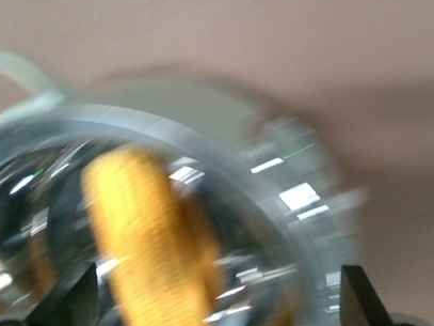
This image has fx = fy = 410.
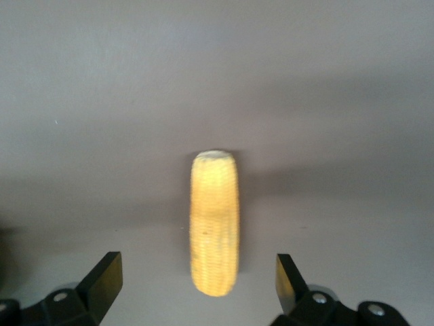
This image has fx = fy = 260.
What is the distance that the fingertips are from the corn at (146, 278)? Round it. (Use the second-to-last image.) 7 centimeters
